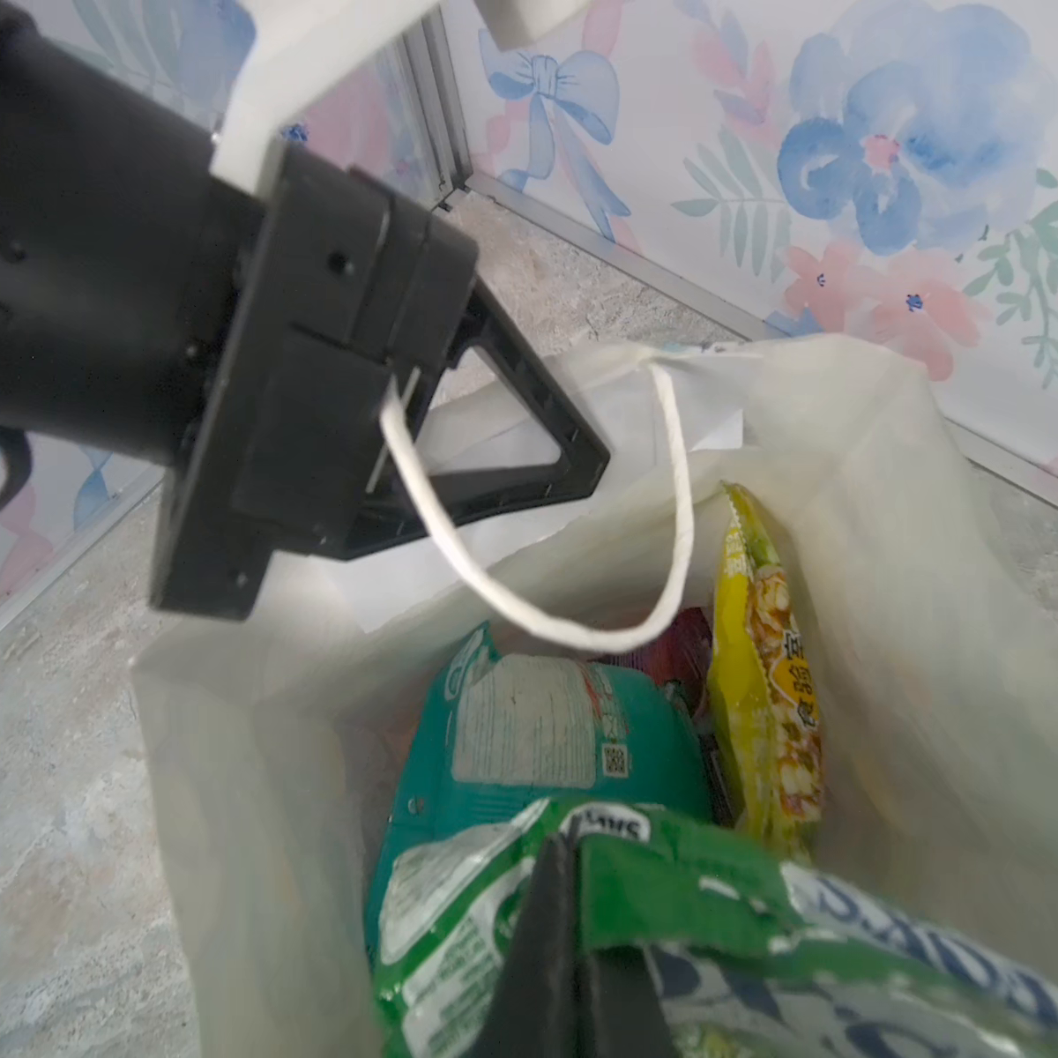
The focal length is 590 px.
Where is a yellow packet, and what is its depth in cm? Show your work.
Pixel: (770, 697)
Edge pixels: (707, 684), (809, 666)
Span in pixels = √((809 - 707)² + (684 - 666)²) = 104 px
Physical span ≈ 3.5 cm
Depth = focal length × physical span / span in pixels = 590 × 3.5 / 104 = 19.9 cm
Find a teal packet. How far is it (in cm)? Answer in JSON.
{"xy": [536, 733], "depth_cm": 22.5}
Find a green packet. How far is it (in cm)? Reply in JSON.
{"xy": [690, 915], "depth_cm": 7.4}
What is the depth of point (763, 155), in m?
0.41
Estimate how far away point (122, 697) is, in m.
0.40
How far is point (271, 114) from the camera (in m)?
0.09
